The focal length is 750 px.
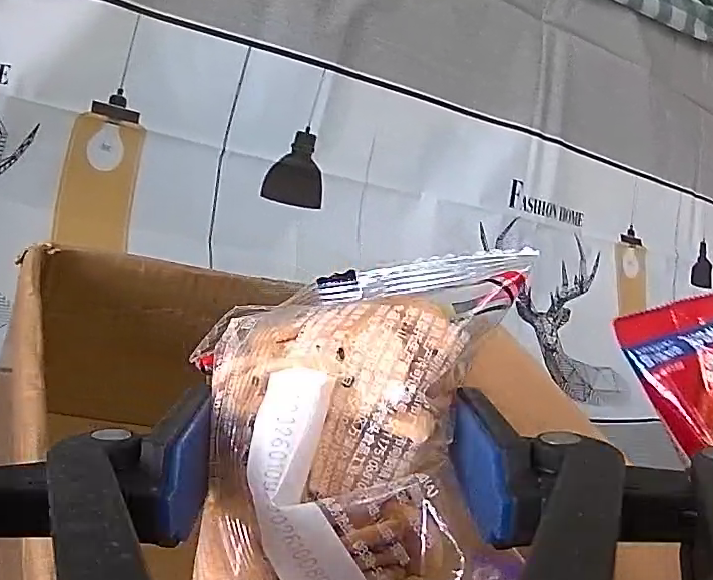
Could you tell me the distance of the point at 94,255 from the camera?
332 millimetres

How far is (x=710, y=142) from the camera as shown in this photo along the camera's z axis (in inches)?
37.50

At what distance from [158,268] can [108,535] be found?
11.15 inches

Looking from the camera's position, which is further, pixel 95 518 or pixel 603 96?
pixel 603 96

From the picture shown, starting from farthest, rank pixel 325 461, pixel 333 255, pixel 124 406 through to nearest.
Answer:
1. pixel 333 255
2. pixel 124 406
3. pixel 325 461

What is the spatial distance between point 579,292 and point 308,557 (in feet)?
2.393

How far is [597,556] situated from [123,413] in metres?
0.355

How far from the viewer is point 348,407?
0.444 ft

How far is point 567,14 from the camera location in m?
0.760

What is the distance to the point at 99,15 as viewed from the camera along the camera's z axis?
518 millimetres

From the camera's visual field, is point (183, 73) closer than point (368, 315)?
No

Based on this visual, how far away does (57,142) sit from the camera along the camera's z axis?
0.522 meters

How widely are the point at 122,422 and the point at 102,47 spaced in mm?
296

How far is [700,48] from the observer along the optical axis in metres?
0.902

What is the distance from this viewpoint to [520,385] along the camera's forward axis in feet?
1.415

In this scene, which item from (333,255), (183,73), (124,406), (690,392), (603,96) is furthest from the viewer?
(603,96)

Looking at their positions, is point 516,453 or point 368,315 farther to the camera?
point 368,315

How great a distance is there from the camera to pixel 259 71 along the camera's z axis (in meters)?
0.598

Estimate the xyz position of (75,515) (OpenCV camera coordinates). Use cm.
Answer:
(-3.2, 2.7, 8.0)

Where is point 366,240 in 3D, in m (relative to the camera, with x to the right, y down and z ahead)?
(0.009, -0.044, 0.675)

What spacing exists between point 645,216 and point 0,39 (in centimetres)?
74.8

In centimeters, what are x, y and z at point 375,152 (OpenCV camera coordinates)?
(1.7, -12.4, 67.1)

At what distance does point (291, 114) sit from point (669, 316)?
440 millimetres
